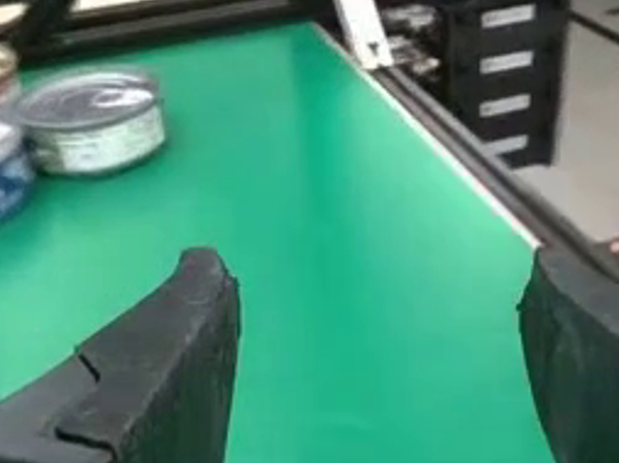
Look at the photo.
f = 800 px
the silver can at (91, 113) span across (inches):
2.8
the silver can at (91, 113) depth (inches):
17.0
